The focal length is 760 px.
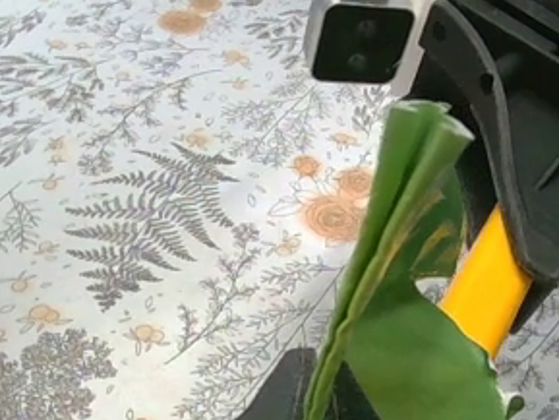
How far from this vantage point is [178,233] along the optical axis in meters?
0.49

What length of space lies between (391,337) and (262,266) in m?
0.32

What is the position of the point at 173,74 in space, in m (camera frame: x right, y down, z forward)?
(-0.083, -0.105, 0.615)

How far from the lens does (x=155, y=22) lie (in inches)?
26.43

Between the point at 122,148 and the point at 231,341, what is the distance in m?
0.18

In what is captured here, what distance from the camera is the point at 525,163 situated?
0.26 metres

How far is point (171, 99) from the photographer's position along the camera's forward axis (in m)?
0.59

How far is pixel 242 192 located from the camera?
1.706 feet

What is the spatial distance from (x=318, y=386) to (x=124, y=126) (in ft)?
1.56

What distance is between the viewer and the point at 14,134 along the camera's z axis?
543mm

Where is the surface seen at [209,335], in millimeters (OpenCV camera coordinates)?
(-39, 71, 427)

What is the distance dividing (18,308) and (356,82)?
0.23m

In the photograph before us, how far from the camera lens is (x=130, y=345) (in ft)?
1.37

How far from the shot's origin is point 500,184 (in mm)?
253

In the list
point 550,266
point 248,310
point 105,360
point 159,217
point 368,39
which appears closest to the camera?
point 550,266

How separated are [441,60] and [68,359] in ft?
0.82

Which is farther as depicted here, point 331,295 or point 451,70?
point 331,295

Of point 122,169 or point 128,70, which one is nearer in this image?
point 122,169

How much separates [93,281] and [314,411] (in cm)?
36.4

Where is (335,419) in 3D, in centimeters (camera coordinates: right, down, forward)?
(0.8, 2.9, 10.3)

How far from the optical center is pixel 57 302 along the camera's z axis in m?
0.44

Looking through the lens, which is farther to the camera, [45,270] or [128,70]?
[128,70]

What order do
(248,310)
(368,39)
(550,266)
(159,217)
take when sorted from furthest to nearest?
(159,217) > (248,310) > (368,39) > (550,266)
